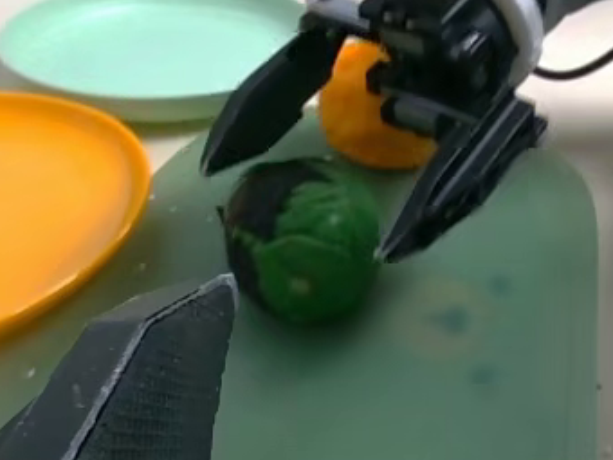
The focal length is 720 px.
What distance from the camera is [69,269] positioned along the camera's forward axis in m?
0.294

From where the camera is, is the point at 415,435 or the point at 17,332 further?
the point at 17,332

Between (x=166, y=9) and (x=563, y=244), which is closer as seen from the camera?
(x=563, y=244)

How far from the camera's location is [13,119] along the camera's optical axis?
0.382 meters

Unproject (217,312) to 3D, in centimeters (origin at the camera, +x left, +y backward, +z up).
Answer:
(1.1, -9.6, -1.1)

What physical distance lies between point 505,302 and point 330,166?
8.9 centimetres

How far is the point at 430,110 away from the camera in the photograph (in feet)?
0.908

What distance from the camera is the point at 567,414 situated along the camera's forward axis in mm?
232

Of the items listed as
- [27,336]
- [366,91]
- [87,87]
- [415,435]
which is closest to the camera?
[415,435]

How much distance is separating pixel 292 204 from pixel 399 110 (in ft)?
0.243

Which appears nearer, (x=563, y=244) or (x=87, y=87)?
(x=563, y=244)

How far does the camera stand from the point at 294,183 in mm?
247

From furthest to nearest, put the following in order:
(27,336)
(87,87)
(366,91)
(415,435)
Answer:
(87,87)
(366,91)
(27,336)
(415,435)

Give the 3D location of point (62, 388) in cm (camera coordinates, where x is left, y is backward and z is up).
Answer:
(2.3, -7.1, -1.5)

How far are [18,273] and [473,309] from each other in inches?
7.03

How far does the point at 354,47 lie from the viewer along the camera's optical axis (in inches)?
13.22

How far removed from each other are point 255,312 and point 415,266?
0.070 metres

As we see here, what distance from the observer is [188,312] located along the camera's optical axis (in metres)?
0.087

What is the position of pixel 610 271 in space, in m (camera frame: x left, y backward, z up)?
(-0.131, -0.294, -0.018)

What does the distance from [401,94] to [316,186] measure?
2.55 inches

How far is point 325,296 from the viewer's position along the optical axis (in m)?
0.250

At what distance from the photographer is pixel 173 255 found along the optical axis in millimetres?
307
